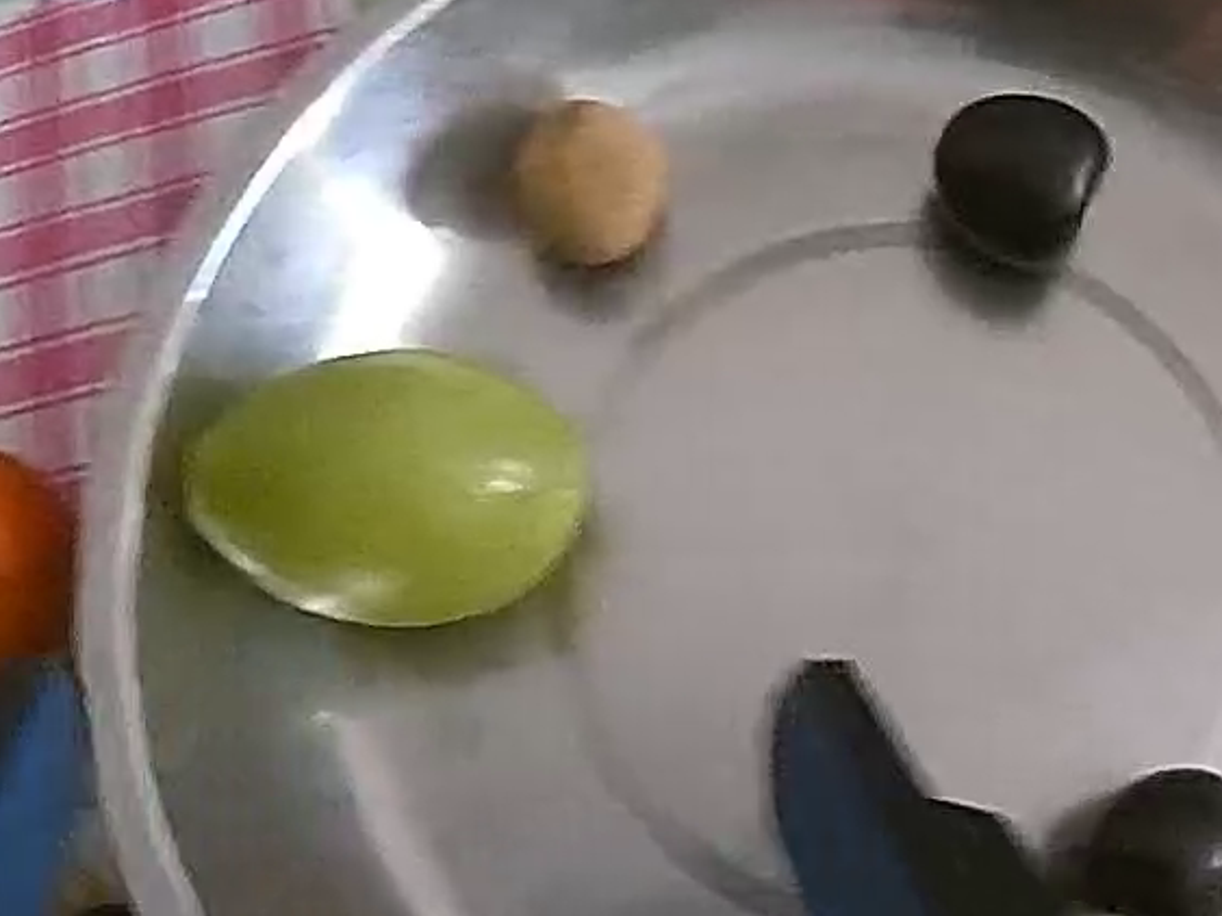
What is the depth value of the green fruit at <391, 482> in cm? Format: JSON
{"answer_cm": 17}
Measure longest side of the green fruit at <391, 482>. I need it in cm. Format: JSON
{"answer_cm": 6}
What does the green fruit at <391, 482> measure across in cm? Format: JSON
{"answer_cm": 4}
